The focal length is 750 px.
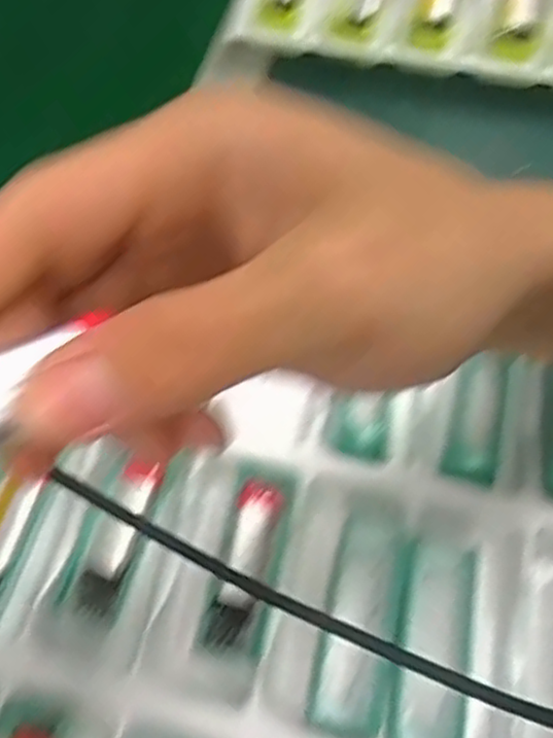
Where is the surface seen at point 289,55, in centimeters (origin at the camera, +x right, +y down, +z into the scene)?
(0.9, -20.1, 46.5)

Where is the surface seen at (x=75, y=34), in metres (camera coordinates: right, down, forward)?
(-0.153, -0.255, 0.549)

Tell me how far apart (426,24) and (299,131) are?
0.38 metres

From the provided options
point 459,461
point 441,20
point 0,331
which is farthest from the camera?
point 441,20

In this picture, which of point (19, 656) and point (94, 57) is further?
point (94, 57)

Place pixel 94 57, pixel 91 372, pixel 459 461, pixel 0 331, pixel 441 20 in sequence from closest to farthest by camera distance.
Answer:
1. pixel 91 372
2. pixel 0 331
3. pixel 459 461
4. pixel 441 20
5. pixel 94 57

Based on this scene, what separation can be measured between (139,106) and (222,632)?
1.330 feet

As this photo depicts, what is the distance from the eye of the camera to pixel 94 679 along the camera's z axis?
0.32 m

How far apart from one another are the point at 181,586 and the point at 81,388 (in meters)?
0.21

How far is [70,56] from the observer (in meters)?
0.56

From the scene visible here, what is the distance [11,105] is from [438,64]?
349 millimetres

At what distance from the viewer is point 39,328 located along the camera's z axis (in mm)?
161

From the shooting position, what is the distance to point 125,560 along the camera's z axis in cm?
33.9

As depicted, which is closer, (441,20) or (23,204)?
(23,204)

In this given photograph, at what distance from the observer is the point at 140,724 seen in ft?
1.02

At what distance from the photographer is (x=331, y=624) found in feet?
0.95

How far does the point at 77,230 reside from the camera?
14.3cm

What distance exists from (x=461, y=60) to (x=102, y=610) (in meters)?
0.37

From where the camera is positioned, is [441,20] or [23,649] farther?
[441,20]

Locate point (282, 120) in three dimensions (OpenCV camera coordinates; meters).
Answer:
(0.001, -0.048, 0.142)

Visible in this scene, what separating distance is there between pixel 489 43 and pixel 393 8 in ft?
0.23

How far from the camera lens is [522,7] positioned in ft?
1.56

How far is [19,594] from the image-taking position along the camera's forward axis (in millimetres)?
333
